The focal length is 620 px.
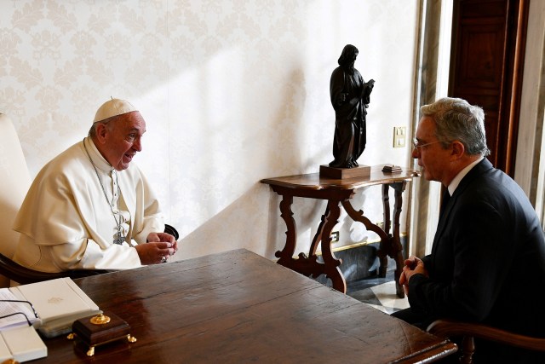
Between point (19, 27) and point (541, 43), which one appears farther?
point (541, 43)

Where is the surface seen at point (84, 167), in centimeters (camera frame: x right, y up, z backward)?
(-78, 6, -256)

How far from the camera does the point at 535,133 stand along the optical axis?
14.6 ft

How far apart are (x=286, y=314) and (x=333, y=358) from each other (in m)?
0.28

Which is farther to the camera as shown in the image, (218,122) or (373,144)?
(373,144)

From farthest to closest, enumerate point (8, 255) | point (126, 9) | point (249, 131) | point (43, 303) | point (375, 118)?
point (375, 118)
point (249, 131)
point (126, 9)
point (8, 255)
point (43, 303)

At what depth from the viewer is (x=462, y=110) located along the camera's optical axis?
225cm

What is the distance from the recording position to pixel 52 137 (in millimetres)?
2994

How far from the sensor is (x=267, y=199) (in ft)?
12.9

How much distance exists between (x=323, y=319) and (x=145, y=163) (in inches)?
72.7

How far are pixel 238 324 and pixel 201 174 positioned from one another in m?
1.95

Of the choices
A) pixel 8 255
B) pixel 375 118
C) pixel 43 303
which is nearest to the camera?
pixel 43 303

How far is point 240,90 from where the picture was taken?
364 centimetres

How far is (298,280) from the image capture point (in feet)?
6.75

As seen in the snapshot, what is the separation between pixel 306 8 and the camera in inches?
152

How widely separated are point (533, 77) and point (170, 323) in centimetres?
368

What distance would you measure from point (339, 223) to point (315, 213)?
241 millimetres

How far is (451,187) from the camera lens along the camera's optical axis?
229 cm

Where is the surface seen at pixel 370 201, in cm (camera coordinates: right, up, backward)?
(72, -14, -453)

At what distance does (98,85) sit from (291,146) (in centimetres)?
136

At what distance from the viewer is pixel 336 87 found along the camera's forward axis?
150 inches

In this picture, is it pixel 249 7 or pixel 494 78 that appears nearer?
pixel 249 7

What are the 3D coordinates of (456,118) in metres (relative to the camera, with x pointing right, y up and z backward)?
(0.67, 0.23, -2.24)
